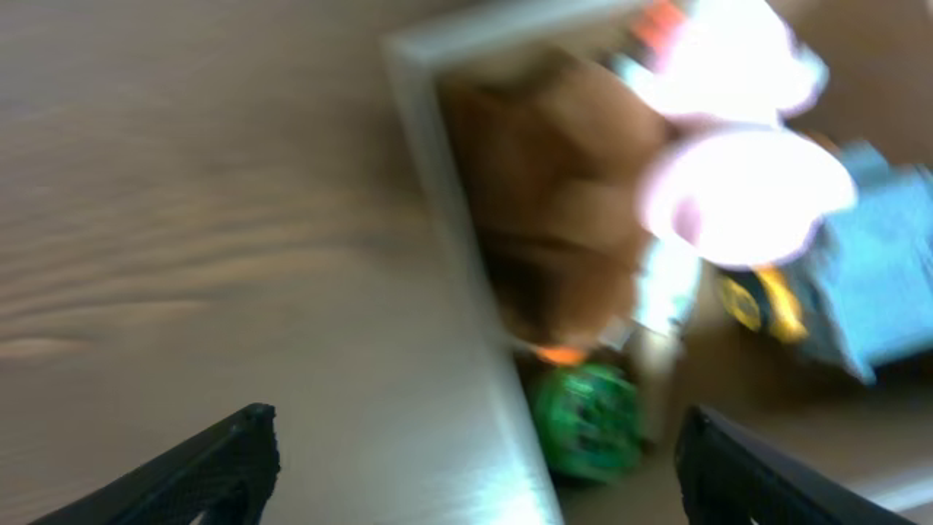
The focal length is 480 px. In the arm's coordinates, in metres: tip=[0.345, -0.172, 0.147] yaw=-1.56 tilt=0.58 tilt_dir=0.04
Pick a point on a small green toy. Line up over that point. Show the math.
Small green toy: at (585, 400)
Going straight down, the gripper lands at: (473, 364)
Error right in the picture ≈ 0.051 m
Error up in the picture ≈ -0.013 m
Picture right, in the arm's axes = (cos(yaw), sin(yaw)) = (cos(-1.56), sin(-1.56)) = (0.011, -1.000)
Picture up, in the arm's axes = (-sin(yaw), cos(yaw)) = (1.000, 0.011)
Move = error right × picture right + error up × picture up = 0.051 × (0.011, -1.000) + (-0.013) × (1.000, 0.011) = (-0.012, -0.051) m
New position = tip + move = (0.345, -0.172) + (-0.012, -0.051) = (0.333, -0.223) m
Length of the move = √((-0.012)² + (-0.051)²) = 0.052 m
Lined up before moving (within 0.02 m)? 0.052 ≥ 0.02, so no
